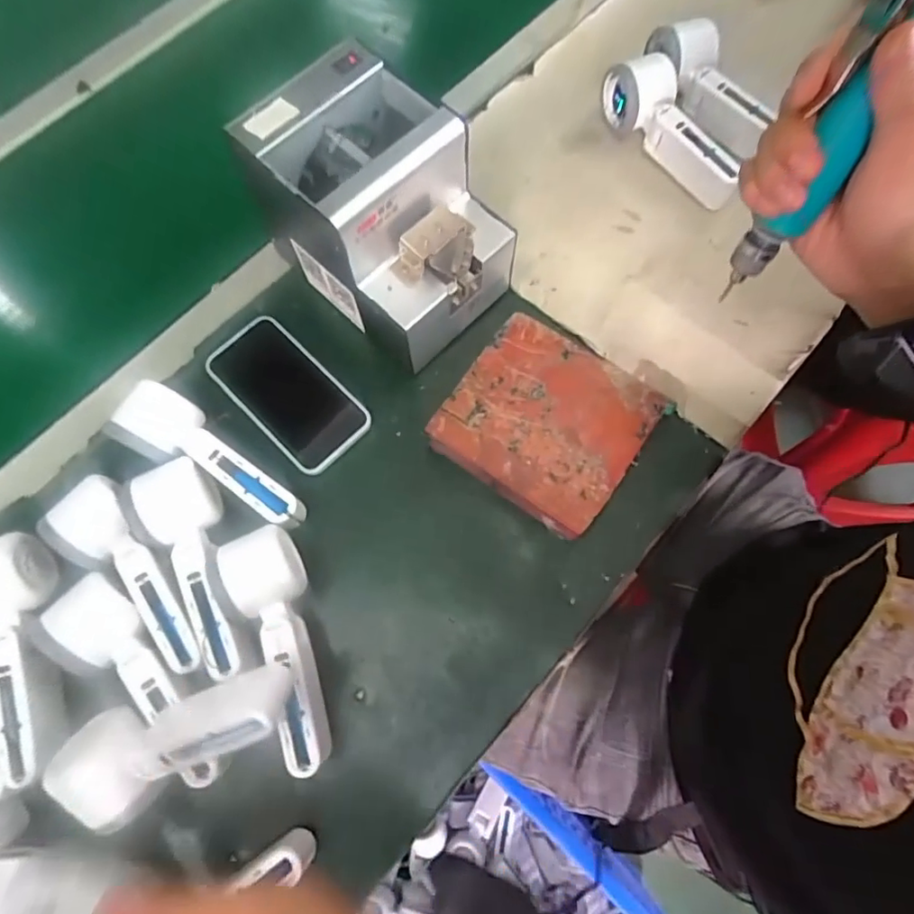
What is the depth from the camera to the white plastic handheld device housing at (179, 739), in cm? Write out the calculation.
Opposite edges: (58, 805), (284, 665)
True span across the line of sight ≈ 17.0 cm
Span in pixels = √((284 − 58)² + (805 − 665)²) = 266 px
Focal length ≈ 550 px
Distance = focal length × true span / span in pixels = 550 × 17.0 / 266 = 35.2 cm
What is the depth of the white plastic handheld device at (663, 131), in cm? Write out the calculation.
Opposite edges: (618, 63), (716, 211)
True span across the line of sight ≈ 17.7 cm
Span in pixels = √((716 − 618)² + (211 − 63)²) = 178 px
Distance = focal length × true span / span in pixels = 550 × 17.7 / 178 = 54.7 cm
